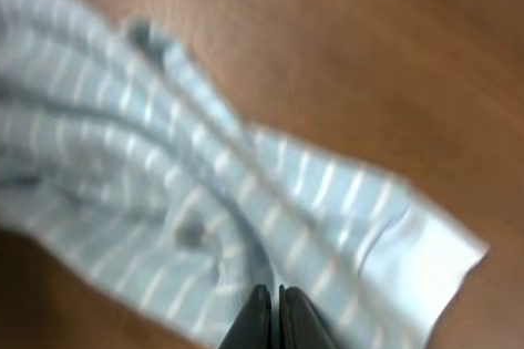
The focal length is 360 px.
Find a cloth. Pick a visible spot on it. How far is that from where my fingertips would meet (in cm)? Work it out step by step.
Where the fingertips would meet: at (282, 302), depth ≈ 9.5 cm
Cloth: at (99, 151), depth ≈ 13.4 cm
Ahead = object depth - fingertip depth = 13.4 - 9.5 = 3.9 cm
Right of the fingertips ≈ -6.9 cm
Down from the fingertips ≈ -4.2 cm
Straight-line distance = √(ahead² + right² + down²) = √(3.9² + (-6.9)² + (-4.2)²) = 9.0 cm
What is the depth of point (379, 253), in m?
0.127
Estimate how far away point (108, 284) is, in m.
0.132
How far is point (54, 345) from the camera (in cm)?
13.7
